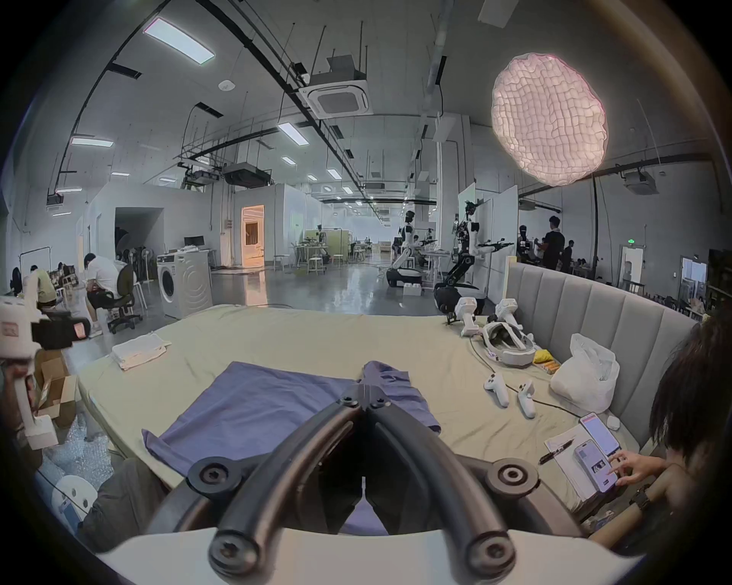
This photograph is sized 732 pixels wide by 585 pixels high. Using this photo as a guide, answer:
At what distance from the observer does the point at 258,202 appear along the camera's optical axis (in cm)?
671.9

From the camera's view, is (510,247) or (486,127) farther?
(486,127)

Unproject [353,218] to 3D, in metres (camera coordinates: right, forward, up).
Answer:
(-0.473, 7.564, 2.704)

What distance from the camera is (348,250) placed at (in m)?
7.401

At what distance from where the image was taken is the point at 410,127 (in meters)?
5.809

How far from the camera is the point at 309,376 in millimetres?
634

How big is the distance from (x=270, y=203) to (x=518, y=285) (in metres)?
7.720

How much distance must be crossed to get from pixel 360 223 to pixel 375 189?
157.7 centimetres

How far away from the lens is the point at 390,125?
582.2 cm

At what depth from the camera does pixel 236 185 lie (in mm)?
6635

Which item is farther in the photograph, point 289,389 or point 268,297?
point 268,297

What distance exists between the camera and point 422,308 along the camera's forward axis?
3.025 m

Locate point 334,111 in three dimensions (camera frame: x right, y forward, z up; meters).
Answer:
(-0.537, 2.840, 3.109)

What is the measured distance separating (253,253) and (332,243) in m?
2.966

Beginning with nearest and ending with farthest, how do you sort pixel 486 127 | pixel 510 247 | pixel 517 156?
pixel 517 156
pixel 510 247
pixel 486 127

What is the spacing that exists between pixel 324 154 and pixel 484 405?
8.160m

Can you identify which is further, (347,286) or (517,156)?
(347,286)

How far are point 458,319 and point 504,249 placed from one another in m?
2.295

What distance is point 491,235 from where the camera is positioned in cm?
308.6

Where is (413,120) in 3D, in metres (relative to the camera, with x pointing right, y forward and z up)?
(1.512, 5.390, 5.534)

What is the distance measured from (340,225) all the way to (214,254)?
488.0cm

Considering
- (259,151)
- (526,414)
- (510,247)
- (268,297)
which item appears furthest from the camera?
(259,151)

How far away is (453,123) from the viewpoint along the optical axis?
3199 millimetres
